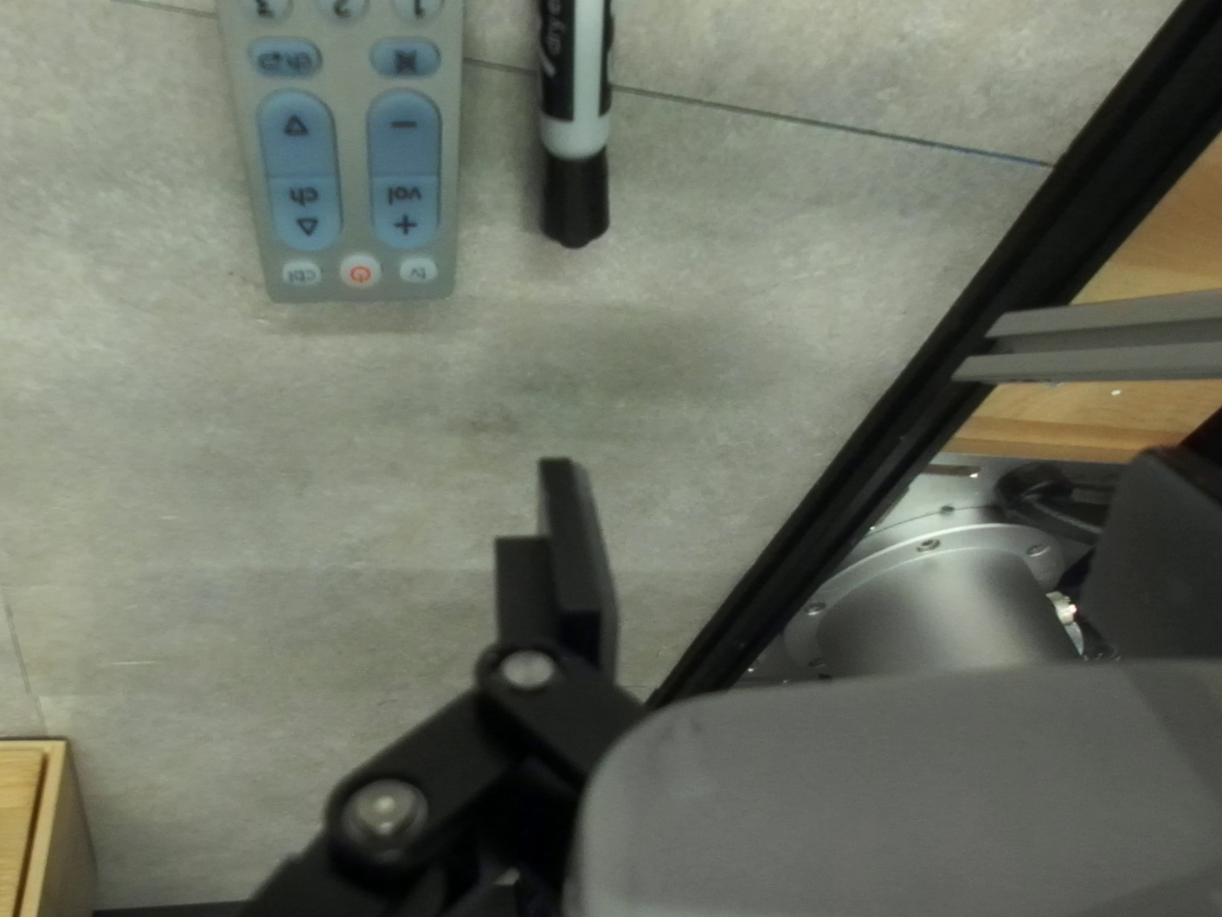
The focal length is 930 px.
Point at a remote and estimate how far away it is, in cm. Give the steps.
Location: (344, 66)
Edge pixels: (244, 151), (458, 151)
Size in the image = 458 - 244 = 214 px
Actual size ~ 4.6 cm
Distance = focal length * actual size / size in the image = 930 * 4.6 / 214 = 20.0 cm
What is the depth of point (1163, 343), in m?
0.233
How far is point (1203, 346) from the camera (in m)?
0.220
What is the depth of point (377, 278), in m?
0.231
